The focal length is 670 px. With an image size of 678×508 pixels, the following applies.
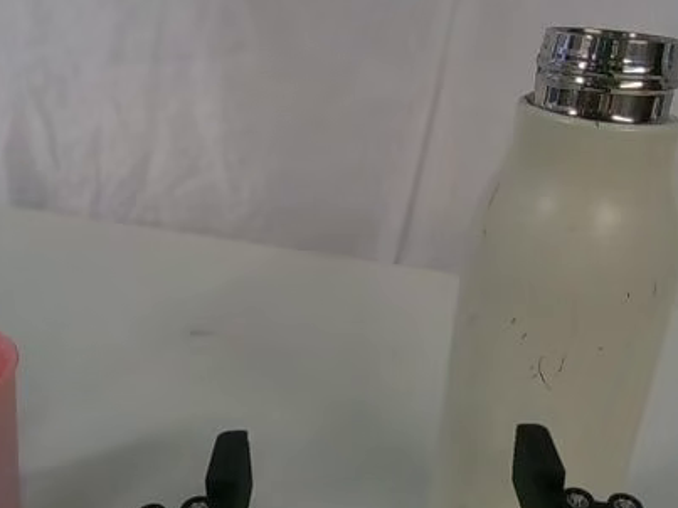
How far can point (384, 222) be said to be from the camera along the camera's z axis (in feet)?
2.081

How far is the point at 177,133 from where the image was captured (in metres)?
0.657

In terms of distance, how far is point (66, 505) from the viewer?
0.315 metres

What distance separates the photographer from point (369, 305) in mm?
510

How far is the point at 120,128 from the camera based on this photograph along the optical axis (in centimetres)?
67.1

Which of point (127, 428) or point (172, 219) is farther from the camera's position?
point (172, 219)

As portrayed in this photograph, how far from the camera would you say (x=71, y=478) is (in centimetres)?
33.1

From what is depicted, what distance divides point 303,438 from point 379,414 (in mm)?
49

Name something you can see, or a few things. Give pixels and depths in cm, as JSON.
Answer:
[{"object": "thermos", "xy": [567, 340], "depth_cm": 19.3}, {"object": "cup lid", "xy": [609, 78], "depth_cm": 17.1}]

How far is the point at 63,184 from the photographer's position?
0.711 meters

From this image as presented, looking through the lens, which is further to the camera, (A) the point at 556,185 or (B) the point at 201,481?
(B) the point at 201,481

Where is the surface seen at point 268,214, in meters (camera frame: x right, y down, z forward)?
(-0.070, -0.040, 0.665)

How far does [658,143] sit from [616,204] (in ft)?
0.064

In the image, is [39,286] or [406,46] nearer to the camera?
[39,286]

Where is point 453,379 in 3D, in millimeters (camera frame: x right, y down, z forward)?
(40, 44, 234)

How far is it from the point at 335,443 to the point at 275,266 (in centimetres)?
22.9

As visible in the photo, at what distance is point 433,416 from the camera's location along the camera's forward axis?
0.390 m

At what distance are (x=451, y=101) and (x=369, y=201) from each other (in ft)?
0.399
